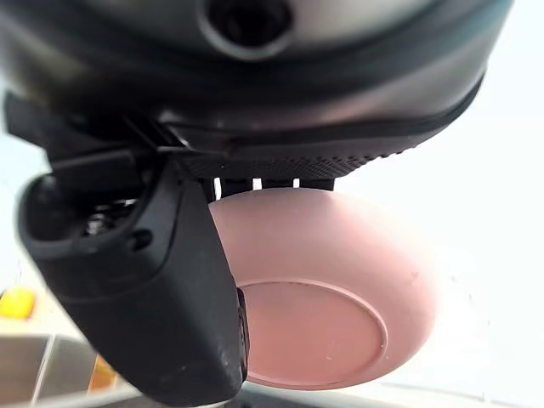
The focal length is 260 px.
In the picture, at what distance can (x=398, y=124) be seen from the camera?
6.0cm

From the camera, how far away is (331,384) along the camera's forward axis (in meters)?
0.154

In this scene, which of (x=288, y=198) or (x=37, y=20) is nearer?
(x=37, y=20)

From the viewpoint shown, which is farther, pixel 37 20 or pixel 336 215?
pixel 336 215

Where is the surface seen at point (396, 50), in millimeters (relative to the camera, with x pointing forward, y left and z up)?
(46, -22, 29)

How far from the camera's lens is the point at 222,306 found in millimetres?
76

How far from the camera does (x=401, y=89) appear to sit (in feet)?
0.172

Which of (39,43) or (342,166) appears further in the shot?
(342,166)

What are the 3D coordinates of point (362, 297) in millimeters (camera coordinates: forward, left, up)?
(113, -40, -37)

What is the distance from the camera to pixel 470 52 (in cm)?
4.8

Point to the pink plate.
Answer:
(328, 288)

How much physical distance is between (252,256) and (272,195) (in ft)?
0.090

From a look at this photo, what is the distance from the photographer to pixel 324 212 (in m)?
0.107

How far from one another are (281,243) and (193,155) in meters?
0.059

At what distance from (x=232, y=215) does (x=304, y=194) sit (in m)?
0.032

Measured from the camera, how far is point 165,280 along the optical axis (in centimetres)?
5.6

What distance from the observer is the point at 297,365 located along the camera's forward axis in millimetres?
148

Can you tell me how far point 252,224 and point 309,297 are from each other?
1.67 inches
